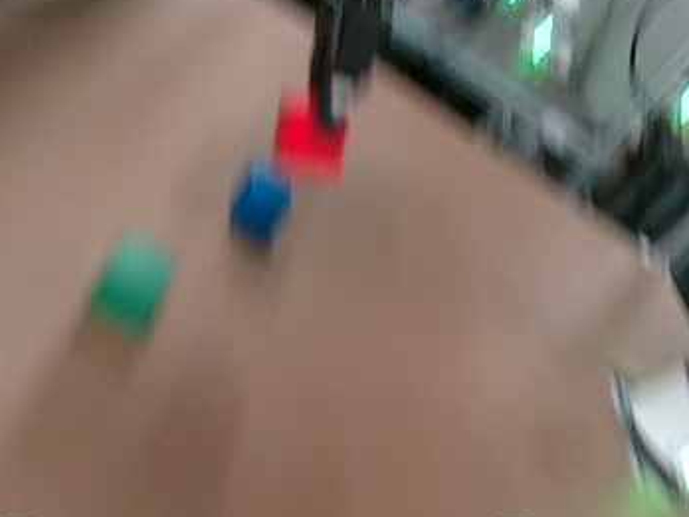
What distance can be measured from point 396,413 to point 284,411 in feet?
0.430

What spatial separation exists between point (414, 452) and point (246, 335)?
18.5cm

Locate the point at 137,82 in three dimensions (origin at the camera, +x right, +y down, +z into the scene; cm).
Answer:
(-25.0, -21.3, 91.5)

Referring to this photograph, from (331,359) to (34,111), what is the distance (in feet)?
1.261

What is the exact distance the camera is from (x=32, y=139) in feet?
2.361

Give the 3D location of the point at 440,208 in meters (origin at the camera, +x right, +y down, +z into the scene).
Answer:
(0.141, -0.073, 1.141)

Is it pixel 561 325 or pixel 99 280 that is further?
pixel 561 325

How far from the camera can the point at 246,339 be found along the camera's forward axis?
683 mm

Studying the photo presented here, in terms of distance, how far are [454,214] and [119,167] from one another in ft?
1.798

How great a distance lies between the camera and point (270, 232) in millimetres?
810

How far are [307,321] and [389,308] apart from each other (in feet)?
0.440

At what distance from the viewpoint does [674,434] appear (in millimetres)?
928

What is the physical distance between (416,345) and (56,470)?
0.435 metres

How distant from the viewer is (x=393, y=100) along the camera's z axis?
4.531ft

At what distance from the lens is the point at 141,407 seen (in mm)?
562

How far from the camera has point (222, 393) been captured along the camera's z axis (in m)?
0.619

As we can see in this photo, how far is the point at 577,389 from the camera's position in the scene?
96.5 cm

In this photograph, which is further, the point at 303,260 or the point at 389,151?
the point at 389,151

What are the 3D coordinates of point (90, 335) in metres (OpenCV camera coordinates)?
(-0.195, 0.059, 0.583)

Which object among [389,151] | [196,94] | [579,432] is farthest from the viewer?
[389,151]

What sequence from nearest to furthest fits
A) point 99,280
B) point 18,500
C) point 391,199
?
point 18,500
point 99,280
point 391,199

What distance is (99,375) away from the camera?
56.0 cm

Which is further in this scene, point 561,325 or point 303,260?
point 561,325
